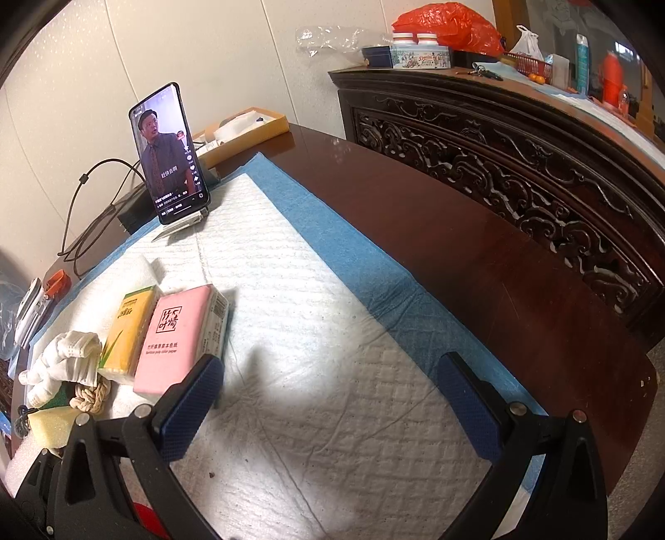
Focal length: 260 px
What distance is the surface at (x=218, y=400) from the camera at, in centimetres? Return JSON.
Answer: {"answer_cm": 12.4}
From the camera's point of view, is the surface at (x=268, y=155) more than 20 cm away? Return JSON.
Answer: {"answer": true}
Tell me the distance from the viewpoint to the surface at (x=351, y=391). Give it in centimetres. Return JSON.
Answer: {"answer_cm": 11.6}
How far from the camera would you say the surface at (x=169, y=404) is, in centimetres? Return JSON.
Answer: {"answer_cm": 6.7}
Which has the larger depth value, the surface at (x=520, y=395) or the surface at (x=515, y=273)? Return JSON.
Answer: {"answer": "surface at (x=515, y=273)"}
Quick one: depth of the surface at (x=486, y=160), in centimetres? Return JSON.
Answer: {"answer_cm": 36.0}
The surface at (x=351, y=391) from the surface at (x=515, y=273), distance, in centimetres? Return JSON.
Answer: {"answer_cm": 12.6}
